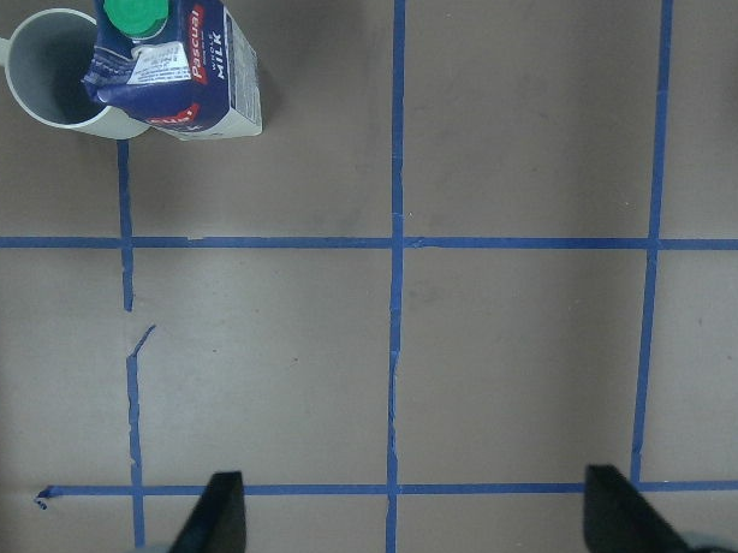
> what is distance of the point at column 704, row 78 to the camera
Report lengths in mm.
approximately 500 mm
> Is the point at column 642, row 218 less than 1000 mm away from where the picture was taken?
yes
> What's the depth to the point at column 636, row 111 in mm?
approximately 502 mm
> What's the distance from my viewpoint to the point at column 634, row 241 in mm?
approximately 518 mm
> Looking at this photo, what's the depth of the point at column 519, row 489 in mm?
approximately 547 mm
